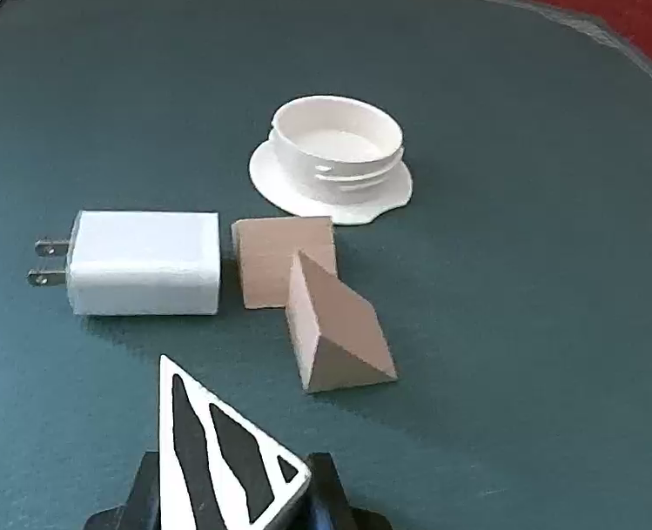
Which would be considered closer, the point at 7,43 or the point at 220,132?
the point at 220,132

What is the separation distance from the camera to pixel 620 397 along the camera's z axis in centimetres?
16.0

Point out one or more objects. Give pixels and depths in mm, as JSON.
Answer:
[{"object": "striped wedge", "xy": [222, 492], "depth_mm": 93}]

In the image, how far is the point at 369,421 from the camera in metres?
0.143

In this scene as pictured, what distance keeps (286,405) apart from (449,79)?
24.5 centimetres

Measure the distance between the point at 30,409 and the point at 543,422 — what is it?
0.150 metres

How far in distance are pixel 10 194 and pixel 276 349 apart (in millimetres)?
131

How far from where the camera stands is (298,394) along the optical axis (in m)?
0.145

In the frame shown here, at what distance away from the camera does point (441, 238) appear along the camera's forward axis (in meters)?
0.202

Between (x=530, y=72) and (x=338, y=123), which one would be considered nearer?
(x=338, y=123)

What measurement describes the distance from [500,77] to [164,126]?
22.3cm

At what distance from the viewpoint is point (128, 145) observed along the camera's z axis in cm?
22.2

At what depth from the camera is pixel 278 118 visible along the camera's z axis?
0.204 metres

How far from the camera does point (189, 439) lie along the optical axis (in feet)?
0.328

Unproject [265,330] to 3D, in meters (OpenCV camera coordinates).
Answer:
(-0.018, 0.020, 0.160)

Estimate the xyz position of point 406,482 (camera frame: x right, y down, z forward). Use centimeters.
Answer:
(2.2, 5.6, 13.1)

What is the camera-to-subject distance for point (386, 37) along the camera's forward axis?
0.349 metres

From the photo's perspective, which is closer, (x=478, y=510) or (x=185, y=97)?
(x=478, y=510)
